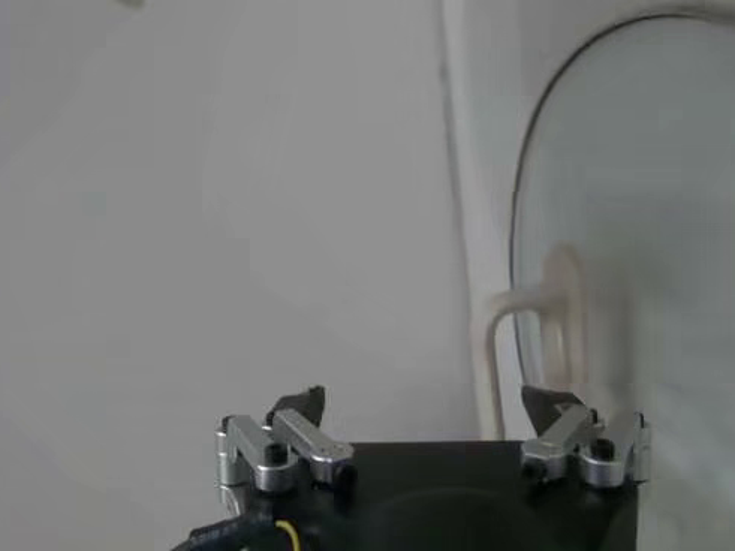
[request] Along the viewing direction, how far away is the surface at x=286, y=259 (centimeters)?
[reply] The z-distance from the camera to the surface at x=286, y=259 is 51.7 centimeters.
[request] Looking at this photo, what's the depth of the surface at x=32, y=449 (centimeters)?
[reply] Relative to the camera, the surface at x=32, y=449 sits at a depth of 56.0 centimeters.
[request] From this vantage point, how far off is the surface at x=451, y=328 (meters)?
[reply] Along the camera's viewing axis, the surface at x=451, y=328 is 0.545 meters out.
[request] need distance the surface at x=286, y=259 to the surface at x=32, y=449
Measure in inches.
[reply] The straight-line distance between the surface at x=286, y=259 and the surface at x=32, y=449 is 14.0 inches.
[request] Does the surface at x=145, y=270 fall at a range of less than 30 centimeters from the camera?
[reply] No
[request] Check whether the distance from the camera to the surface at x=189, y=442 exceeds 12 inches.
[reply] Yes
